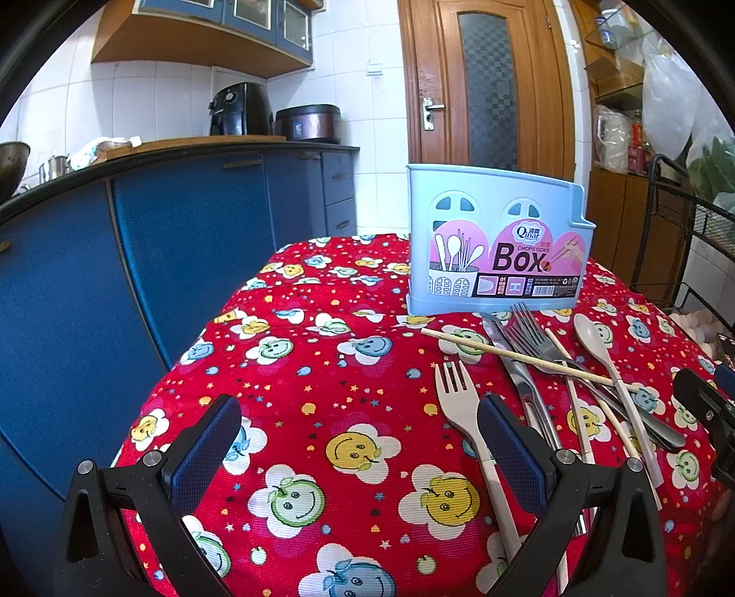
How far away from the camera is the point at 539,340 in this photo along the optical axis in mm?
204

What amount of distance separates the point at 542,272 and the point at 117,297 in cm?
60.3

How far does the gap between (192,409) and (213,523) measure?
85mm

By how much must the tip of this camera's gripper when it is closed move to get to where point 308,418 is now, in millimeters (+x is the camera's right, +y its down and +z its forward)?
(-32, 27, 30)

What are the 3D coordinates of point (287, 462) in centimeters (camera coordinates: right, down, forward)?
(-3.9, 7.8, 13.1)

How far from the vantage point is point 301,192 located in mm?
906

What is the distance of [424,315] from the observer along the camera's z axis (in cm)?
26.1

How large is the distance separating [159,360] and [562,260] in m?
0.662

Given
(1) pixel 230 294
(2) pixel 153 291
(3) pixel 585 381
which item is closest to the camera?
(3) pixel 585 381

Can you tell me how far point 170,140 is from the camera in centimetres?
36.0

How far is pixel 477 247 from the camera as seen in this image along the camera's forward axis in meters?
0.217

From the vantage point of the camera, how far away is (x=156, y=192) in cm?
38.9

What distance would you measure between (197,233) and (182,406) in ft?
1.587

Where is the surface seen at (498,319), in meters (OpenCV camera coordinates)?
(0.118, 0.004, 0.226)

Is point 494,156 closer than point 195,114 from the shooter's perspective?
No

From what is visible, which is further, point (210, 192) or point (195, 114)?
point (195, 114)

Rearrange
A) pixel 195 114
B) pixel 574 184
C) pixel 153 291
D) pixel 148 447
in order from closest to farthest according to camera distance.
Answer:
pixel 148 447 < pixel 574 184 < pixel 153 291 < pixel 195 114

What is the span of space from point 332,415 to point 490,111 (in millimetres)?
1487

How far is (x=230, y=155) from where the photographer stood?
21.66 inches

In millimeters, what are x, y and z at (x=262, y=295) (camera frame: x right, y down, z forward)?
(-117, -23, 317)

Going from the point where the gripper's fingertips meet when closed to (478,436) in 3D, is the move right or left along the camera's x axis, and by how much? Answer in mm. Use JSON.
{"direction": "right", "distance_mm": 64}

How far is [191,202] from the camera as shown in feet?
1.577

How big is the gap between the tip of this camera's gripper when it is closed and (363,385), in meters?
0.052

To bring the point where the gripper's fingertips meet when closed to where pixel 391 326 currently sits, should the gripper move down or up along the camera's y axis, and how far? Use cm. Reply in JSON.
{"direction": "up", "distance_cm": 2.5}

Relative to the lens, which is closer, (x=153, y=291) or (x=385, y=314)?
(x=385, y=314)

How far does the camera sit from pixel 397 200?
138.8 centimetres

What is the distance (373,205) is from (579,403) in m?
1.443
